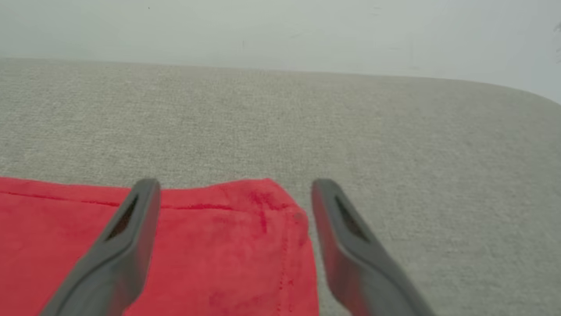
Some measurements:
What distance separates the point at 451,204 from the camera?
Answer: 24.3 centimeters
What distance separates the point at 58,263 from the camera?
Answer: 17.0 centimeters
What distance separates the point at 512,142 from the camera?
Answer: 31.4 centimeters
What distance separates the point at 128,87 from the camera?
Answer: 32.5 centimeters
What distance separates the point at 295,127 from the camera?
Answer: 29.1 centimeters
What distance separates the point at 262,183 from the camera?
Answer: 22.5 centimeters
